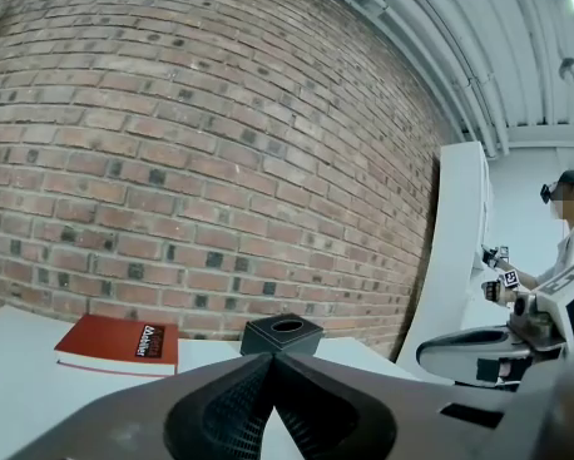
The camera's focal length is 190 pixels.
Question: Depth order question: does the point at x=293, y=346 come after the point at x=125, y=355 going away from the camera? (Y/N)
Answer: Y.

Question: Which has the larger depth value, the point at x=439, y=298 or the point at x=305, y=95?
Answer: That would be the point at x=439, y=298.

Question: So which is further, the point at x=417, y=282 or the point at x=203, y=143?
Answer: That's the point at x=417, y=282.

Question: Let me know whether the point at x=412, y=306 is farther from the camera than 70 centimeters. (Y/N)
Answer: Y.

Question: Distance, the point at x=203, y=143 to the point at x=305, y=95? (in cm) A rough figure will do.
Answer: They're about 38 centimeters apart.

